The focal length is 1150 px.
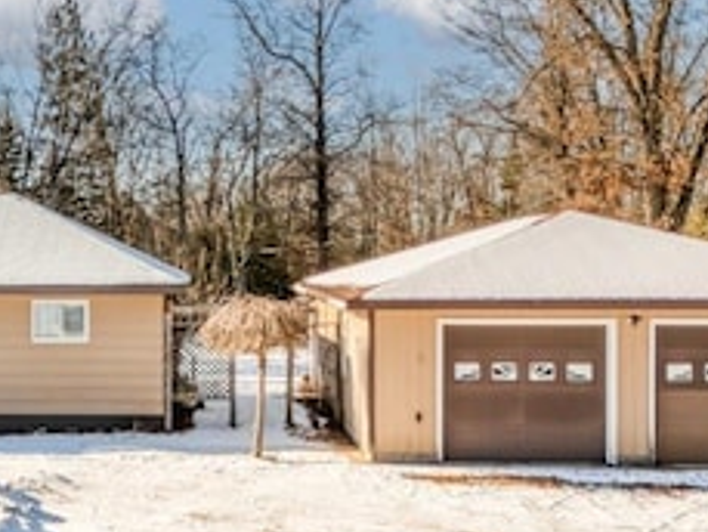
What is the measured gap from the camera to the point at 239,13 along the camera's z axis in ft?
104

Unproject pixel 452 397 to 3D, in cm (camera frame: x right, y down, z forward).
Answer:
(111, 155, 1405)

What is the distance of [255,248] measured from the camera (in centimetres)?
3282

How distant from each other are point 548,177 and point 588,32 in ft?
11.1

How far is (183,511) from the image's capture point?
415 inches

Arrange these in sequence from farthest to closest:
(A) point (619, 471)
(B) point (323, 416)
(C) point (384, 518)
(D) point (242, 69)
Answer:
(D) point (242, 69) > (B) point (323, 416) > (A) point (619, 471) > (C) point (384, 518)

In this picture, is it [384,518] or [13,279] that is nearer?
[384,518]

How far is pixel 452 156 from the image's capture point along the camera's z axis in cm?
3778

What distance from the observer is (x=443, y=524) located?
35.0 feet

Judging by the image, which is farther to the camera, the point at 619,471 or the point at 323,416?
the point at 323,416

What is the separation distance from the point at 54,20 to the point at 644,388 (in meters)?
23.7

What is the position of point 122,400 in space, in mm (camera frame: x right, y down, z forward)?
(-3108, 1817, 15179)

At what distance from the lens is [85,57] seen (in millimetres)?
33047

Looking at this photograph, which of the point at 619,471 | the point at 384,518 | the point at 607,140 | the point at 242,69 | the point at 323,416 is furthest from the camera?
the point at 242,69

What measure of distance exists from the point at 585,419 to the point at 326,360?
16.5 feet

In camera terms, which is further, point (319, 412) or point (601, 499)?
point (319, 412)

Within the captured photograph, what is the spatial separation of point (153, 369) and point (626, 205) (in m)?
12.0

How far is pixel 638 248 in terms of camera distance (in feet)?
50.1

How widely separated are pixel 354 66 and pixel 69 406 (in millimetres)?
18517

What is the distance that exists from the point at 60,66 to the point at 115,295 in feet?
64.7

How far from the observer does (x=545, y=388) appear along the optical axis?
1427 centimetres

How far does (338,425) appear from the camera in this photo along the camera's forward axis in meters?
16.8

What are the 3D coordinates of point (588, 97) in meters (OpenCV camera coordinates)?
(4.51, -3.35, 24.42)
